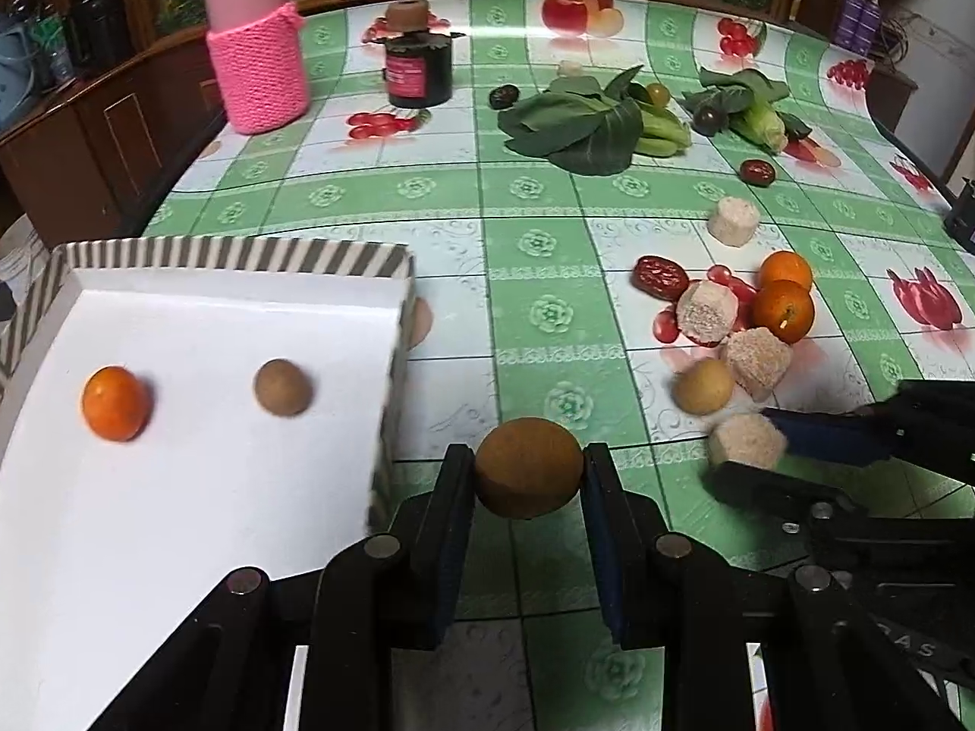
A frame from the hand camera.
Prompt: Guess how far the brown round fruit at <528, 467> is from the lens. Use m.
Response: 0.105 metres

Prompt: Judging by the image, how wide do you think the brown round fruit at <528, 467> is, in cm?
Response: 2.6 centimetres

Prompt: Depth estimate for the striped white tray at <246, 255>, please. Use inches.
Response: 7.2 inches

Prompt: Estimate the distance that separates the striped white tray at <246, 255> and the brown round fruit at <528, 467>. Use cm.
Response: 16.4 centimetres

